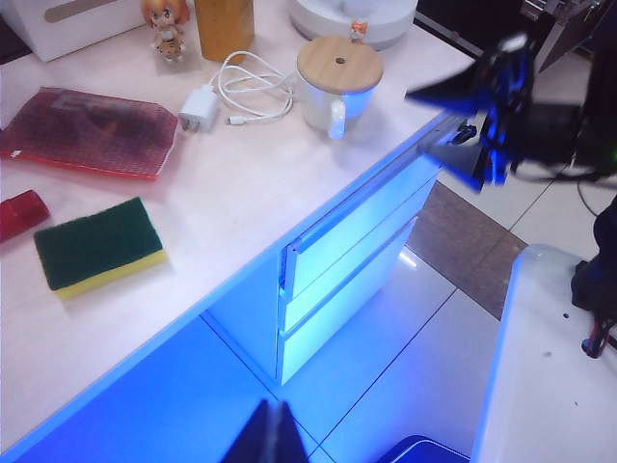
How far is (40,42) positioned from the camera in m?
0.574

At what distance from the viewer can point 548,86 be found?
204.7 cm

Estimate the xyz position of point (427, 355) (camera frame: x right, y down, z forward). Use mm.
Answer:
(319, 353, 1262)

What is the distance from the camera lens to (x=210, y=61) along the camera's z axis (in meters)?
0.630

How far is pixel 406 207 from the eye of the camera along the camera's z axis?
0.815m

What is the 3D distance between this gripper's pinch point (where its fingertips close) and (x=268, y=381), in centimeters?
114.3

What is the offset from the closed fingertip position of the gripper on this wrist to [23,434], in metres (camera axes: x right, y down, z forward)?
(-0.227, 0.125, 0.257)

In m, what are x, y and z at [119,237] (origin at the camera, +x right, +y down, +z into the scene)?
(-0.191, 0.005, 0.425)

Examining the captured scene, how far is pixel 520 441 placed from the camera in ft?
1.303

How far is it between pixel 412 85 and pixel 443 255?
92.6cm

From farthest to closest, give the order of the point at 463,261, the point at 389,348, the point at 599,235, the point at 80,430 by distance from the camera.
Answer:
1. the point at 463,261
2. the point at 389,348
3. the point at 80,430
4. the point at 599,235

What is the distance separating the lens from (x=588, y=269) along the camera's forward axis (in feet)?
1.473

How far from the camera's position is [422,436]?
1.139 meters

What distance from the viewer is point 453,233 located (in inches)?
60.08

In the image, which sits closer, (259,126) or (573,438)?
(573,438)

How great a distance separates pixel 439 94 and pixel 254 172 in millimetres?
227

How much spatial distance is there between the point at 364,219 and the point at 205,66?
0.318 meters

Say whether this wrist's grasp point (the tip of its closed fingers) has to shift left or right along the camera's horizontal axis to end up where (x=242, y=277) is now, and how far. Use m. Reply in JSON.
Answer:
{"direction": "left", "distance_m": 0.069}

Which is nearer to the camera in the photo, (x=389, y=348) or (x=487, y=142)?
(x=487, y=142)

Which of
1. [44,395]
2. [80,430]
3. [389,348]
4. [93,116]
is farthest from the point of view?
[389,348]

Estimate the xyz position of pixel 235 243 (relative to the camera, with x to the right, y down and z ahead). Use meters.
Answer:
(-0.087, 0.012, 0.469)

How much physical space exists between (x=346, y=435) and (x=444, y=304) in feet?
1.631

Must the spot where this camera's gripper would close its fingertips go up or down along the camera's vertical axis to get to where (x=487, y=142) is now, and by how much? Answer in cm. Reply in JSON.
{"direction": "up", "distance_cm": 12.8}

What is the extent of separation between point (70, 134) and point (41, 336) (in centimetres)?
22.5

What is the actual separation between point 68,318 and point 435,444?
0.960 meters

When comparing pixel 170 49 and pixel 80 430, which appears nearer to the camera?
pixel 170 49

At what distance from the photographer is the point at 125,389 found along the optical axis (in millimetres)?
1127
